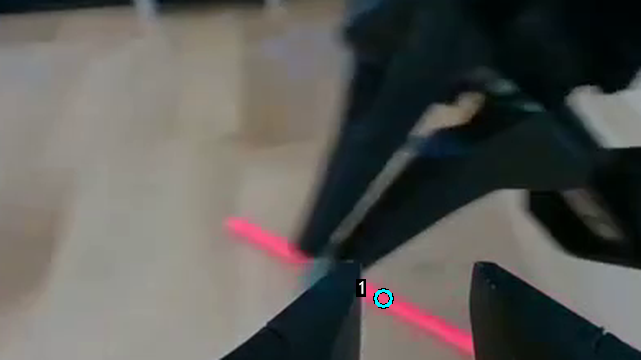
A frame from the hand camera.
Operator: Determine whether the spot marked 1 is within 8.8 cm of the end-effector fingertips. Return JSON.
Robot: {"answer": false}
